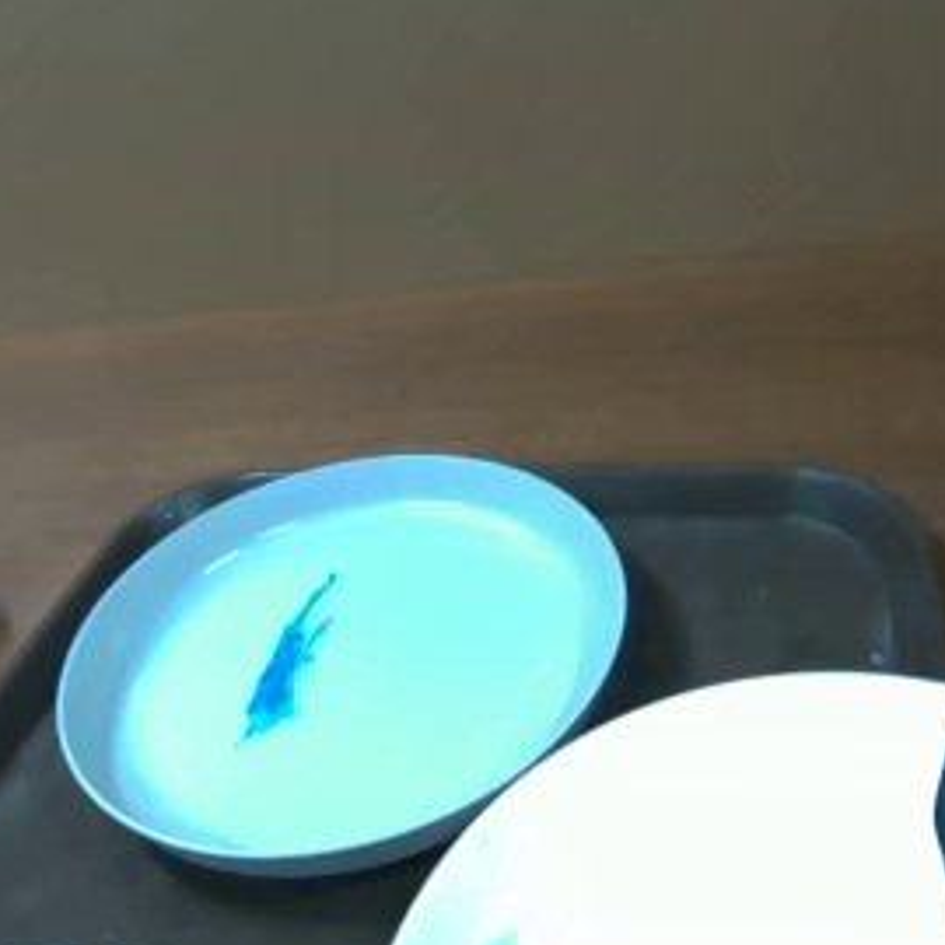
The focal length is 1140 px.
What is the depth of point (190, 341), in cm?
65.8
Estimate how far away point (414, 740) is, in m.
0.34
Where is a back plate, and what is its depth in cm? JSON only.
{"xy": [337, 652], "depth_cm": 38.0}
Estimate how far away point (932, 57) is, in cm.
53.8
